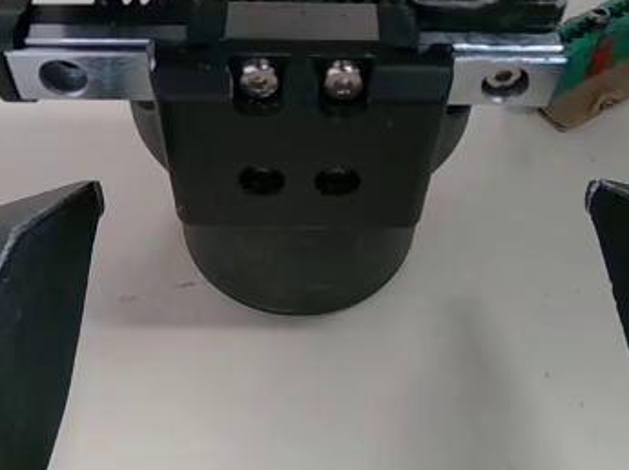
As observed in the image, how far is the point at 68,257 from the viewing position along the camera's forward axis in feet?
0.286

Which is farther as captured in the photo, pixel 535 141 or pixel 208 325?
pixel 535 141

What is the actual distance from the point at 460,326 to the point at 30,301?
0.272 ft

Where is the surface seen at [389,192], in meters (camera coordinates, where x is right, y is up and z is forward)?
(0.010, 0.006, 0.095)

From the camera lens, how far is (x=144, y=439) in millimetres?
122

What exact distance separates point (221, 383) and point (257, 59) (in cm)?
6.7

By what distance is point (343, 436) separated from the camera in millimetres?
123

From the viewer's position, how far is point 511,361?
0.132 metres

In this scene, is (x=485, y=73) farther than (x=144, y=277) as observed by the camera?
No

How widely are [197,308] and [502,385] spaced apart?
5.6 centimetres

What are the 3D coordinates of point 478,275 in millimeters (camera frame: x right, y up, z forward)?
(32, -8, 142)

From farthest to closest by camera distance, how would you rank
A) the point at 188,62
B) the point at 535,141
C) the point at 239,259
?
1. the point at 535,141
2. the point at 239,259
3. the point at 188,62

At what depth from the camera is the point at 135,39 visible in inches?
3.48

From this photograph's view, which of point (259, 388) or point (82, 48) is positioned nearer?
point (82, 48)

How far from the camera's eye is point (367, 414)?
0.126 m

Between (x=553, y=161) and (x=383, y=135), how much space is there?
0.087 meters

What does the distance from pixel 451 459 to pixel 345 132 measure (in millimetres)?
64

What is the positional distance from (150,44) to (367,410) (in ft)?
0.241

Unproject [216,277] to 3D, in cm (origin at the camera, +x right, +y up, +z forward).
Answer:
(-1.8, -0.8, 13.4)

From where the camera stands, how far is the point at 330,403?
127 millimetres

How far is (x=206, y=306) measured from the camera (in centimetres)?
13.7

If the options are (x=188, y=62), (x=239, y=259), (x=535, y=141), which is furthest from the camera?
(x=535, y=141)

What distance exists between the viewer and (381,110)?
0.271 feet
